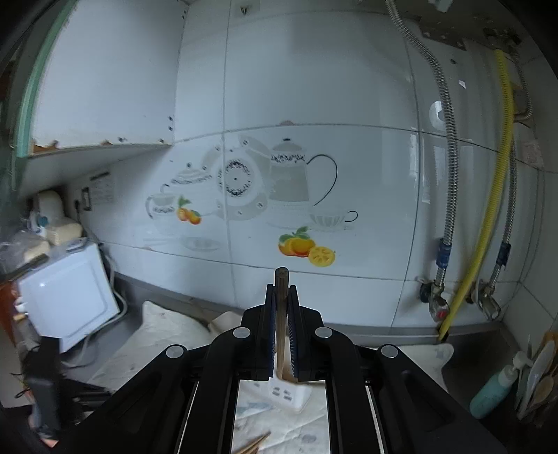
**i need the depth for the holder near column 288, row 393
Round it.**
About 11 inches.

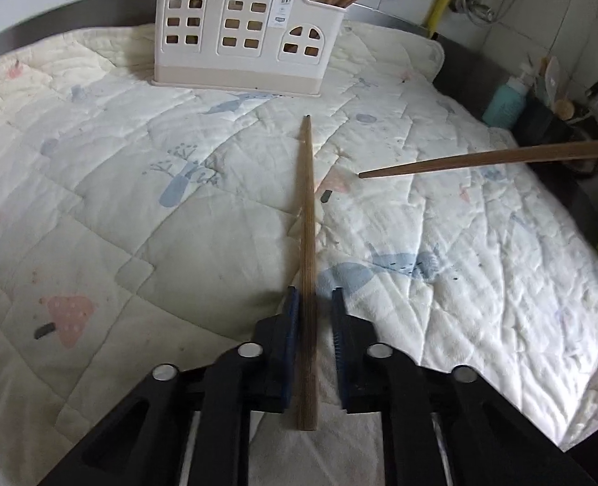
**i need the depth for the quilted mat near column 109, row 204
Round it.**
About 5 inches.

